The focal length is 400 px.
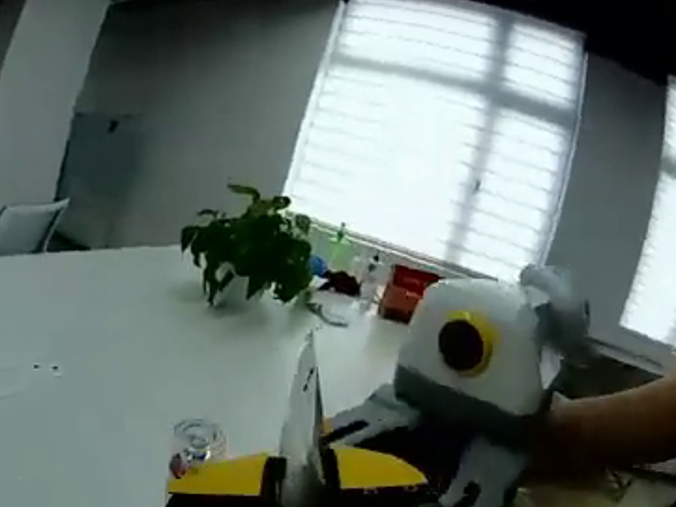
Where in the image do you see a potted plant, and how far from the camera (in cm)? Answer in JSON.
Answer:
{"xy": [251, 247], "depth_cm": 98.9}

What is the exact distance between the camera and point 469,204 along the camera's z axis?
2408 mm

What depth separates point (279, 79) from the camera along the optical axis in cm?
264.0

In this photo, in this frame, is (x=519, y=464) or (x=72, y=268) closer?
(x=519, y=464)

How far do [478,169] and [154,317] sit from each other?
2.135 metres

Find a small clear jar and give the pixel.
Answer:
(195,438)

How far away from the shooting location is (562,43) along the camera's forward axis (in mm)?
2138

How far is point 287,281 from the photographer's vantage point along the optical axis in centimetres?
110.4

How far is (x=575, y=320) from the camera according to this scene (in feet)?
0.513

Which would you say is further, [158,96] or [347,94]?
[158,96]

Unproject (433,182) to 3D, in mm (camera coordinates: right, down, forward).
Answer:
(615, -454, 2460)

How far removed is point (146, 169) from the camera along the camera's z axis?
2.933 m

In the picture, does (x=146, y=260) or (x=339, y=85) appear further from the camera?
(x=339, y=85)

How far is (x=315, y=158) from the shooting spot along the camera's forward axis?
2651 mm

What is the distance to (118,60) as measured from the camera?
3.002 meters

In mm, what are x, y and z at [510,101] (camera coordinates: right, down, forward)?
(1145, -989, 2290)

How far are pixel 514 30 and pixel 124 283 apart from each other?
108.10 inches

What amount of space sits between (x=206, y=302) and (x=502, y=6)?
8.683 ft

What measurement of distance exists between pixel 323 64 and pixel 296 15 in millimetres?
500
